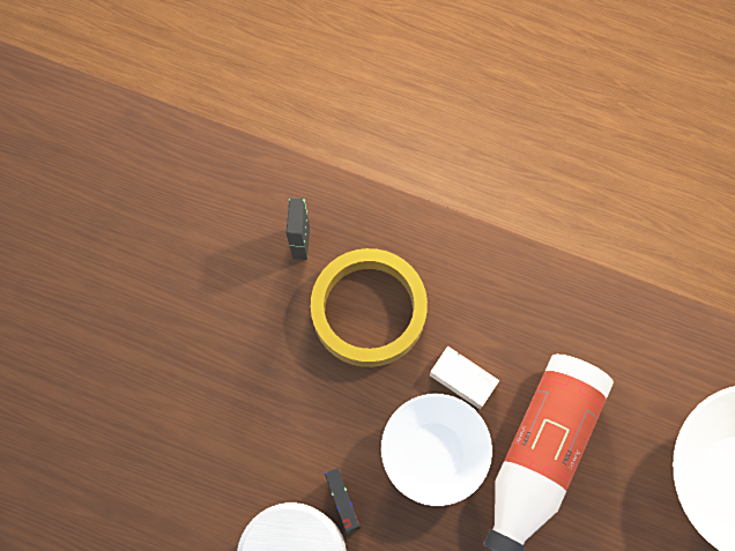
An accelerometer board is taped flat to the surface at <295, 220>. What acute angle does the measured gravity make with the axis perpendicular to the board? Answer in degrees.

About 0 degrees.

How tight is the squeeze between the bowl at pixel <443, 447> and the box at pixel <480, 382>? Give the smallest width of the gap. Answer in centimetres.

About 1.5 cm.

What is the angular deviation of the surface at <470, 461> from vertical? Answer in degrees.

About 40 degrees.

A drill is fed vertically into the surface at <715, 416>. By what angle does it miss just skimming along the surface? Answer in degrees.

About 37 degrees.

